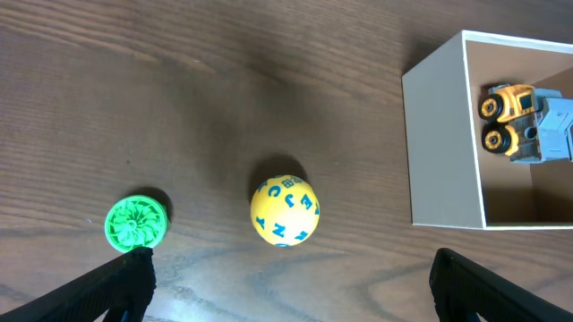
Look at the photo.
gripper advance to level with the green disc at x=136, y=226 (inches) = 5
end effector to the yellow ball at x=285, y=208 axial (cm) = 14
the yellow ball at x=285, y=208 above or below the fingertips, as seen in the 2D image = above
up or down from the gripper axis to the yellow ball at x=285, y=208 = down
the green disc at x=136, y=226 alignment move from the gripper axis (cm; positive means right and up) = [-13, -9]
